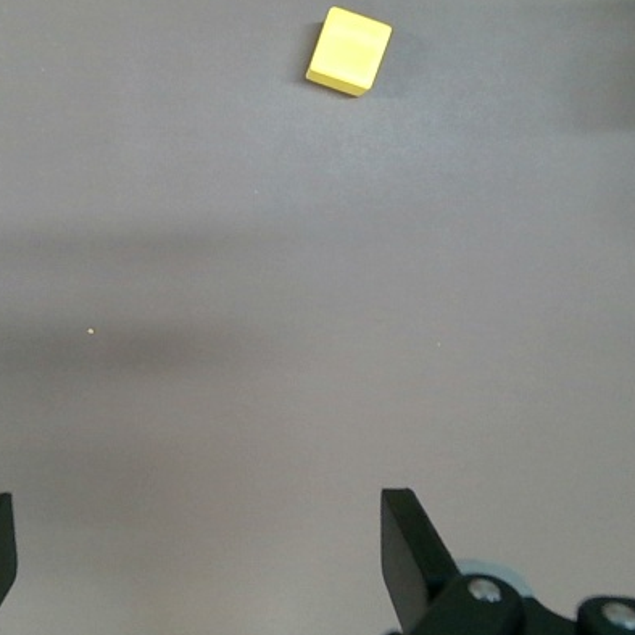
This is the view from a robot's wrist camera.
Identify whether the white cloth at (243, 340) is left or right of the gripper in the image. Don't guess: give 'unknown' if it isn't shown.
unknown
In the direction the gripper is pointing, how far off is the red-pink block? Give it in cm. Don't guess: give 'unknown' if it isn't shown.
unknown
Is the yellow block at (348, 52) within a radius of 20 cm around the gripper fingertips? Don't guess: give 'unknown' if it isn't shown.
no
